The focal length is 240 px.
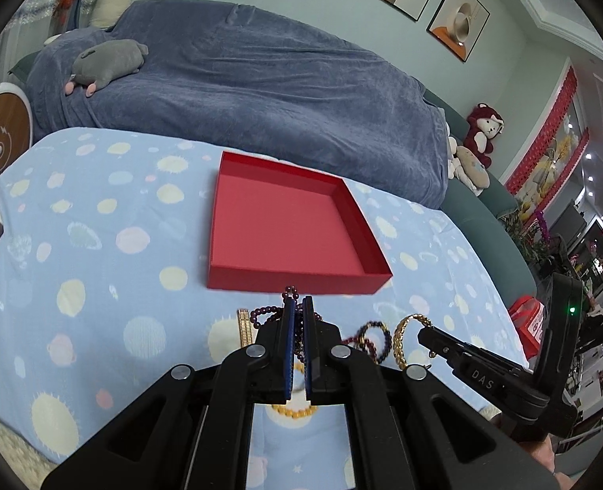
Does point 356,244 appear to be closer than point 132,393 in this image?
No

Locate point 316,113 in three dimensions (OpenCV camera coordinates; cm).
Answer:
(7.7, -65.4, 108.3)

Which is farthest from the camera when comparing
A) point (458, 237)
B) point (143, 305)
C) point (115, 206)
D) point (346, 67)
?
point (346, 67)

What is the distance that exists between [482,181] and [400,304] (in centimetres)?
187.2

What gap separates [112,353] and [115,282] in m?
0.08

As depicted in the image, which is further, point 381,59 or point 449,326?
point 381,59

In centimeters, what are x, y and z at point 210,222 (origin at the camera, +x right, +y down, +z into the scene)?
(-13.0, -3.1, 32.8)

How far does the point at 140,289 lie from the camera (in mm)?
222

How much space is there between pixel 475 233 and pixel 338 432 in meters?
1.21

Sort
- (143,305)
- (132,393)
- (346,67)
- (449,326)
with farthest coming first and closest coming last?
(346,67), (449,326), (143,305), (132,393)

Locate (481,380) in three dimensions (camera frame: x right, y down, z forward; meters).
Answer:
(0.117, 0.089, 0.107)

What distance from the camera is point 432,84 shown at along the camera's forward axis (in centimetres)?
149.7

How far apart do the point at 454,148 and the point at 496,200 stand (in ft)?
1.90

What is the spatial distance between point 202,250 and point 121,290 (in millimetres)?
117

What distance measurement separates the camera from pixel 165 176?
356 mm

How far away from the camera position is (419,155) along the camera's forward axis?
1248 mm

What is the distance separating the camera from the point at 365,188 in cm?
61.0

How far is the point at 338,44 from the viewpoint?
1120 mm

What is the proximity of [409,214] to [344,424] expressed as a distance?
1.828 feet

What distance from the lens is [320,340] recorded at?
8.7 cm

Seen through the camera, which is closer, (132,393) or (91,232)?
(132,393)

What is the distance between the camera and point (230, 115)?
2.611 feet

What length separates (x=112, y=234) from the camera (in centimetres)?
24.5
